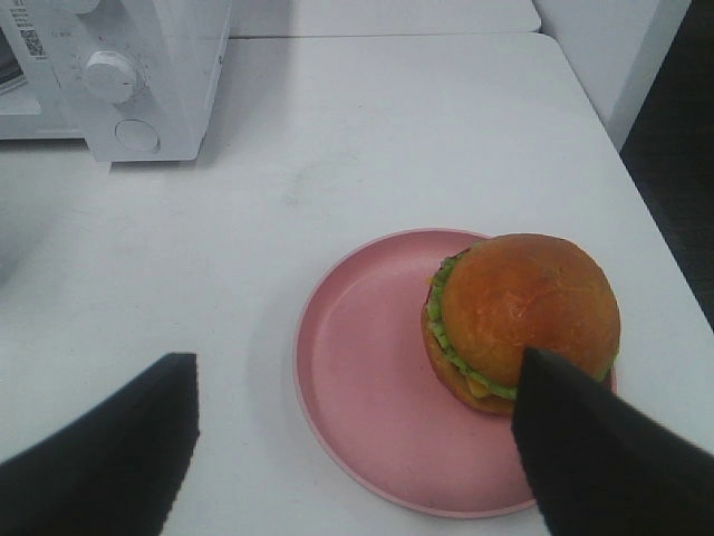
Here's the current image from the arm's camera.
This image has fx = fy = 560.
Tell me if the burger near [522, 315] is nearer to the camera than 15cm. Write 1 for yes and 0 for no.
0

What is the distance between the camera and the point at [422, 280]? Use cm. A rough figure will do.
roughly 43cm

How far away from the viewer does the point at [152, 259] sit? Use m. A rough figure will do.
roughly 0.46m

